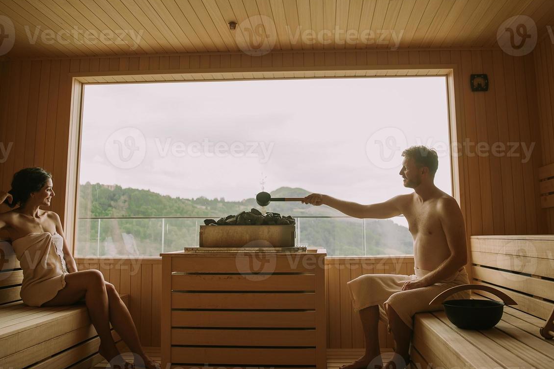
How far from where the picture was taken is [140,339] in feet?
13.0

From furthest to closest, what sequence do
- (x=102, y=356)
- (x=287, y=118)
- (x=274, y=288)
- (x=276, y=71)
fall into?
1. (x=287, y=118)
2. (x=276, y=71)
3. (x=102, y=356)
4. (x=274, y=288)

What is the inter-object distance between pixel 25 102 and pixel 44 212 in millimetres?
1268

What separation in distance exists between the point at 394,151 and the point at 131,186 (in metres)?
2.77

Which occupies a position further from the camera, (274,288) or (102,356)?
(102,356)

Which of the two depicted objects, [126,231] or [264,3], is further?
[126,231]

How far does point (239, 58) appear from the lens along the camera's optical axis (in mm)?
4046

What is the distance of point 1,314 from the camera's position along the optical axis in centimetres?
289

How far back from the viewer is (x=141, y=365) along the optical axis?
3.18 meters

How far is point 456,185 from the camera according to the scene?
12.7ft

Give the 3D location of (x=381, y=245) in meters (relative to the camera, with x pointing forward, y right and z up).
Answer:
(4.39, 1.00, -0.58)

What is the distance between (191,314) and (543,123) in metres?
3.13

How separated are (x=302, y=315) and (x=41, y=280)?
175 centimetres

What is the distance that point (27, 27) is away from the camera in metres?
3.59

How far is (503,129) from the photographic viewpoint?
382 cm

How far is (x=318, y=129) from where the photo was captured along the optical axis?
487 centimetres

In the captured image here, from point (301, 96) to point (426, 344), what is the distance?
9.80 feet

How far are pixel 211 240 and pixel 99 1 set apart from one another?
1.82 metres

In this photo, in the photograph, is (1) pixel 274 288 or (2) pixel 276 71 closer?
(1) pixel 274 288

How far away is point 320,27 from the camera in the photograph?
11.7ft

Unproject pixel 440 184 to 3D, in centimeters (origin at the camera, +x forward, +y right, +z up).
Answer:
(414, 149, 0)

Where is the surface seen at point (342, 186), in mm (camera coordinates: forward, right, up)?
(4812, 691, -18)

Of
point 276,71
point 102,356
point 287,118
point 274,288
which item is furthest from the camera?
point 287,118
